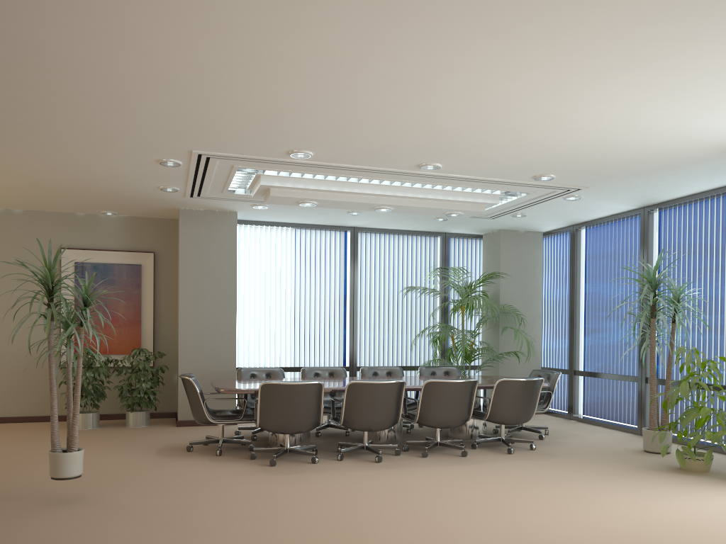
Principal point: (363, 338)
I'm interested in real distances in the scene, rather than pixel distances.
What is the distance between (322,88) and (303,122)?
76 cm

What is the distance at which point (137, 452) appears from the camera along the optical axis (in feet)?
22.4

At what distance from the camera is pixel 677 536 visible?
4190 millimetres

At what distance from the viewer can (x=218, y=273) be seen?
883cm

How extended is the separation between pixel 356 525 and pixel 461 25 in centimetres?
322

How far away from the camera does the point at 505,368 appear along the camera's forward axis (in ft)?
33.6

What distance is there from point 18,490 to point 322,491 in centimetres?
253

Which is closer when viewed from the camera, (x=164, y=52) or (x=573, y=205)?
(x=164, y=52)

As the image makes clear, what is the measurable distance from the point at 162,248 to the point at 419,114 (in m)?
5.81

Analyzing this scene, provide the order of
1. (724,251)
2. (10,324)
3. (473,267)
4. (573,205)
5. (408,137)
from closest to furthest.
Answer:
(408,137) → (724,251) → (573,205) → (10,324) → (473,267)

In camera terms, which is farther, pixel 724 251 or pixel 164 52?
pixel 724 251

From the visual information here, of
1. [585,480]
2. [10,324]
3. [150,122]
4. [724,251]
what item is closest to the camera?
[150,122]

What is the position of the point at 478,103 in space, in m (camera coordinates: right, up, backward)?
(0.85, 1.73, -4.59)

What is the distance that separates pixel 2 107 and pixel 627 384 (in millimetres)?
7990

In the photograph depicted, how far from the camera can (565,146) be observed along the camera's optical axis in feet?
18.5

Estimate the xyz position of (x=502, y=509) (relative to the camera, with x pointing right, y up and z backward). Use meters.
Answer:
(1.07, -1.31, -4.79)

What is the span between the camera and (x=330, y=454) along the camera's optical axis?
6.86m

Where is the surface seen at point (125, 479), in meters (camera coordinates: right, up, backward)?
(-2.13, -1.27, -5.61)

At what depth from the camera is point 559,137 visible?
5365 mm

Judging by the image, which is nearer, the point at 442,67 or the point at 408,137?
the point at 442,67

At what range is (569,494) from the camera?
5247 mm

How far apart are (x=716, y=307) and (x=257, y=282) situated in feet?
20.7

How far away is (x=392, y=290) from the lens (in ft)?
34.3
